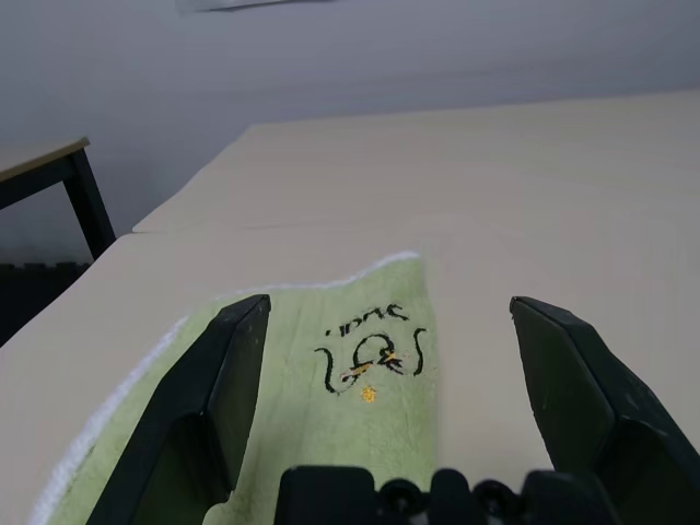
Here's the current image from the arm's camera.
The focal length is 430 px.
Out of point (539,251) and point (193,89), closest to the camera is point (539,251).
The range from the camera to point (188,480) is seventy-six millimetres.
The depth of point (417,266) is three hundred eighty-five millimetres.
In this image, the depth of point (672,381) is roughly two hundred thirty-seven millimetres.
